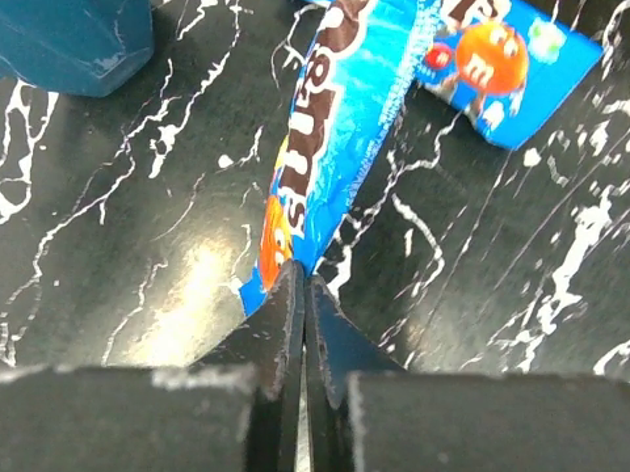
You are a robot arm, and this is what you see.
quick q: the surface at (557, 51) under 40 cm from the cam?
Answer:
yes
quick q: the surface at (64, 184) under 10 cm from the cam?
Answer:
no
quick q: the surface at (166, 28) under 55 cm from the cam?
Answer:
yes
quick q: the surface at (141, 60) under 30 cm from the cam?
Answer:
yes
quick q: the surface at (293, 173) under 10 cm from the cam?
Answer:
no
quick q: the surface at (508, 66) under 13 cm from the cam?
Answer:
no
